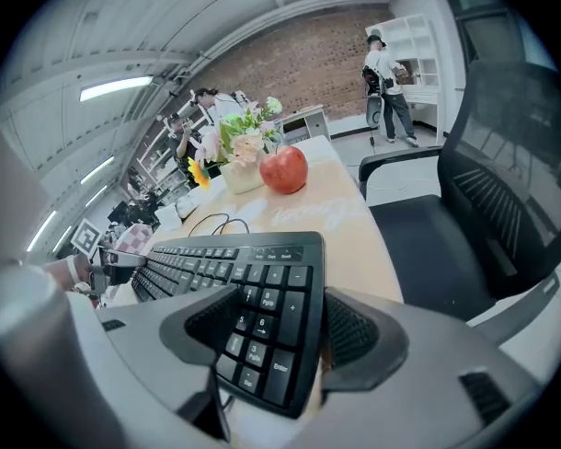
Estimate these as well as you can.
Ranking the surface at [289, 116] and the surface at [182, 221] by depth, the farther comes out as the surface at [289, 116].
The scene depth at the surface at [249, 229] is 0.207 meters.
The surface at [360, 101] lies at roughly 1.902 meters from the camera.
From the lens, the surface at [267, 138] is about 0.266 meters away.
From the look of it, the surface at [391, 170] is 1.288 meters from the camera.
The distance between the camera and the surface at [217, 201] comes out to 0.351 meters.
